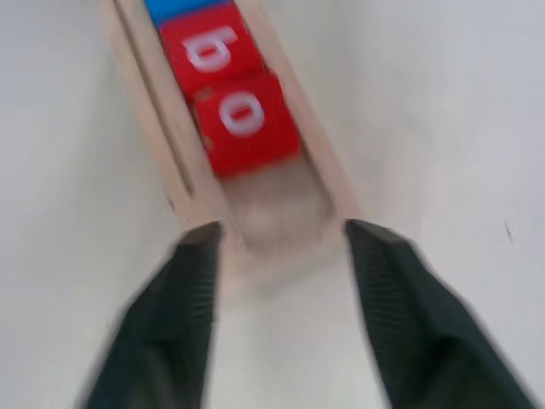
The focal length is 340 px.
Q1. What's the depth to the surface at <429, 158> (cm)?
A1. Approximately 13.9 cm.

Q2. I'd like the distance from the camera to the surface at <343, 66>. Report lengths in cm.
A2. Approximately 14.9 cm.

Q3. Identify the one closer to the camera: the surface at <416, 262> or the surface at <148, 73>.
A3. The surface at <416, 262>.

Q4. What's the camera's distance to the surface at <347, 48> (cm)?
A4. Approximately 15.2 cm.

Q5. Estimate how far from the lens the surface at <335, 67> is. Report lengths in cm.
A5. Approximately 14.9 cm.

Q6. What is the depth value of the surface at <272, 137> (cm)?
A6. Approximately 11.7 cm.

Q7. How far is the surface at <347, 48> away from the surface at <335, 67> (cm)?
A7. Approximately 1.2 cm.

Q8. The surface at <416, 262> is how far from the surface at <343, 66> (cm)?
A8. Approximately 10.7 cm.

